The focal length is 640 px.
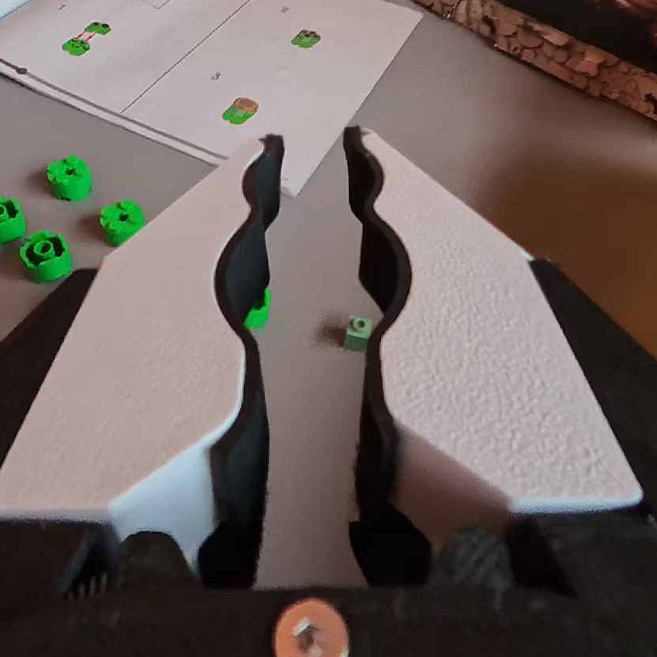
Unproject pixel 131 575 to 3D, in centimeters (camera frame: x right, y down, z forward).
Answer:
(-1.8, 2.1, 6.3)

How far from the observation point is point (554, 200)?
0.932 ft

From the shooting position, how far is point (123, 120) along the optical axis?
0.923ft

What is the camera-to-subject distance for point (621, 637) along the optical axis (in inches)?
2.24

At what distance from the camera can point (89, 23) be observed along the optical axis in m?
0.311

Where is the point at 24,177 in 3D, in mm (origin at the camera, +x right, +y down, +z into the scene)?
(-128, -67, 258)

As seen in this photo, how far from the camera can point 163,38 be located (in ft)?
1.039

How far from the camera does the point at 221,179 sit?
0.369 feet

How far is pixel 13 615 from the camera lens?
61mm

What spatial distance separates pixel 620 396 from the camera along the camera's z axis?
79 mm

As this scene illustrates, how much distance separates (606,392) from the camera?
7.9 cm

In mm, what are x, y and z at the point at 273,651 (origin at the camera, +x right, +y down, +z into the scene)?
(-4, 24, 57)
